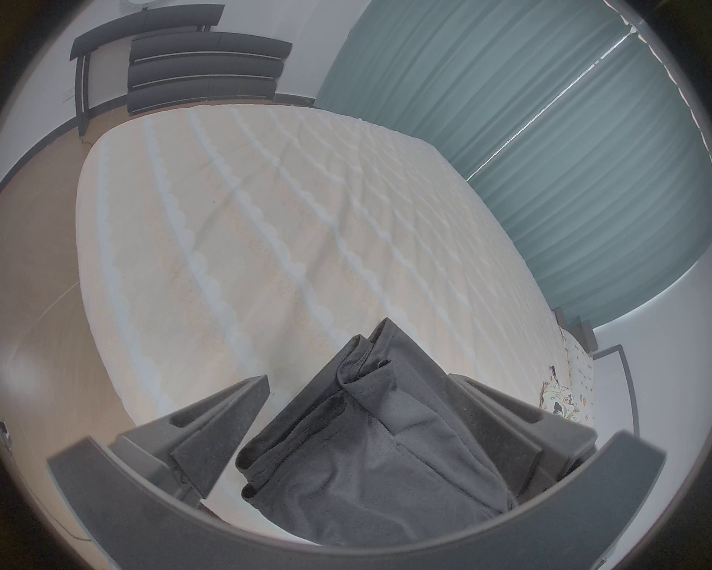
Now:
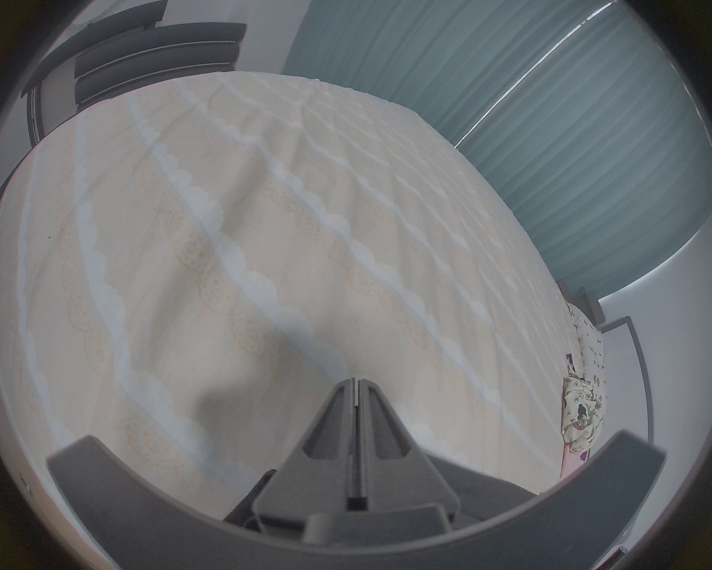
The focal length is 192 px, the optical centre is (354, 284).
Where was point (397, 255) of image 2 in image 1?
[414, 257]
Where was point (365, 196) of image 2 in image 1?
[398, 222]
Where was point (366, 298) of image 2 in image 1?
[399, 274]
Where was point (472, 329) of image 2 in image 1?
[456, 307]
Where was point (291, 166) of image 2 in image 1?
[360, 200]
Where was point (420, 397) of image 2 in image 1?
[423, 328]
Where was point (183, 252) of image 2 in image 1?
[320, 235]
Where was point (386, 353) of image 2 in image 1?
[407, 301]
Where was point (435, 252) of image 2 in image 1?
[436, 260]
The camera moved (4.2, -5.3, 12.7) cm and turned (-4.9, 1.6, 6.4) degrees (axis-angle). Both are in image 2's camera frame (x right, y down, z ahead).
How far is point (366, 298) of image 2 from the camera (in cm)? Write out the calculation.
Same point in image 1: (399, 274)
Lens distortion: small
Corrected for the turn = (399, 274) rotated by (4.9, -1.6, -6.4) degrees = (391, 253)
Disparity in y = 253 - 298 = -45 px
Pixels from centre = 253 - 284 = -31 px
Depth = (focal length × move down - pixels from centre × move ahead) / disparity = (192 × (-5.3) - (-31) × 12.7) / (-45) = (-1017.6 - (-393.7)) / (-45) = -623.9 / (-45) = 13.9 cm
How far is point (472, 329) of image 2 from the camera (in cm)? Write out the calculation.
Same point in image 1: (456, 307)
Lens distortion: too large to triangulate
Depth by eye ≈ 17.8 cm
